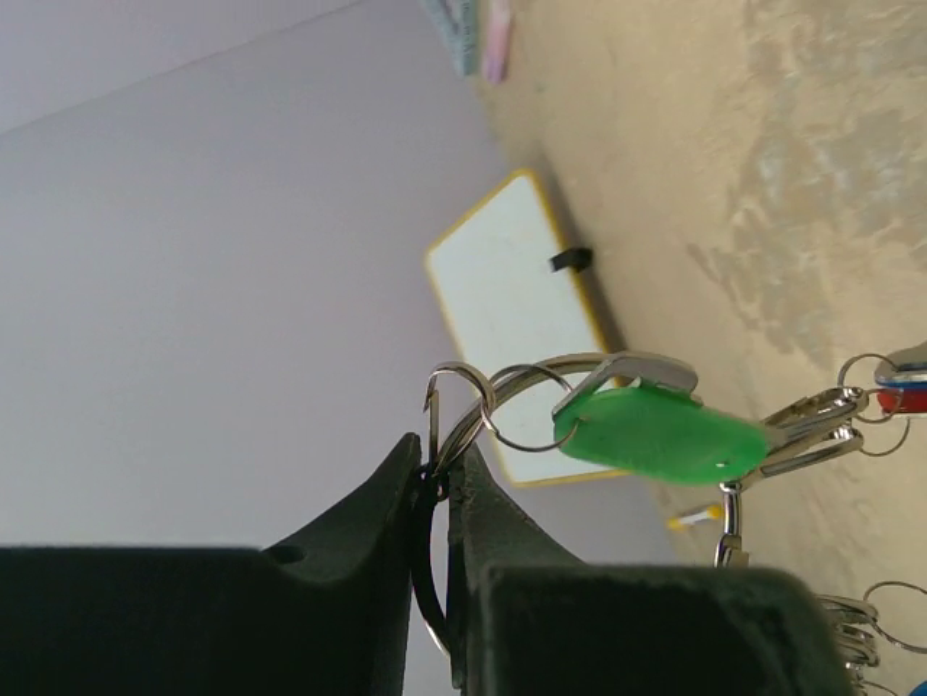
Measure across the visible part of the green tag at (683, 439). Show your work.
Actual size ≈ 4.9 cm
Endpoints: (564, 409), (762, 459)
Size in the image = √((762 - 564)² + (459 - 409)²) = 204 px
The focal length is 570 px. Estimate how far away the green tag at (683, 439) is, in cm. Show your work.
Depth = focal length · actual size / size in the image = 570 · 4.9 / 204 = 13.7 cm
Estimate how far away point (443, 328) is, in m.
0.699
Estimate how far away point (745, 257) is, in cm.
27.8
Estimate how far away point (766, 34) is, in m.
0.208
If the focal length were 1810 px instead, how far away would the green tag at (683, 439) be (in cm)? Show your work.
Depth = focal length · actual size / size in the image = 1810 · 4.9 / 204 = 43.5 cm
